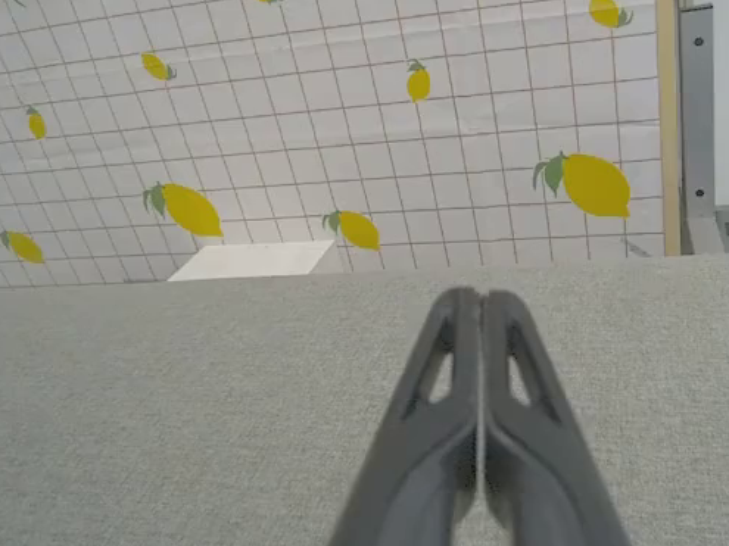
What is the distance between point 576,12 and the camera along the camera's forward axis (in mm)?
704

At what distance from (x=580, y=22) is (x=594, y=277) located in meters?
0.43

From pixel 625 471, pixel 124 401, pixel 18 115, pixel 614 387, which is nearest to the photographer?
pixel 625 471

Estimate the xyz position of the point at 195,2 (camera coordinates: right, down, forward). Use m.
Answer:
(-0.191, -0.310, 0.847)

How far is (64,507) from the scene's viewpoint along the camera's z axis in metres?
0.31

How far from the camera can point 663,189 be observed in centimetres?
76.0

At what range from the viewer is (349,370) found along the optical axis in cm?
35.0

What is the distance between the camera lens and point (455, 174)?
843 millimetres

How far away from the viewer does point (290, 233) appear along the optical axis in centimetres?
96.9

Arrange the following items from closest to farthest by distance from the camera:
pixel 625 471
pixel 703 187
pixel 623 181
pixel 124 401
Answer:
pixel 625 471
pixel 124 401
pixel 623 181
pixel 703 187

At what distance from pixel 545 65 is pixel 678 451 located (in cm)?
56.3

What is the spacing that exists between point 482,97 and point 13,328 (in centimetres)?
51.3

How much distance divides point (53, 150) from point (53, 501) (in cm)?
81.2

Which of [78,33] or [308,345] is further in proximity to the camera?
[78,33]

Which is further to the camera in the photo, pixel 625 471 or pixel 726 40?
pixel 726 40

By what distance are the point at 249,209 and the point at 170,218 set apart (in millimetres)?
126

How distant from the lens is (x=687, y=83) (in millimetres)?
830

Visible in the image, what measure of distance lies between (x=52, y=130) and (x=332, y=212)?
398 millimetres

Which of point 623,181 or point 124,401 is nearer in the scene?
point 124,401

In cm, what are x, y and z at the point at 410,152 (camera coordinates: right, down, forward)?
(5.6, -14.1, 84.9)

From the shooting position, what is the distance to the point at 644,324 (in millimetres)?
333

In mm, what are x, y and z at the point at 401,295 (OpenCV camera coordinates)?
(22, 12, 406)

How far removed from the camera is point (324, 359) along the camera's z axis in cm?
36.2
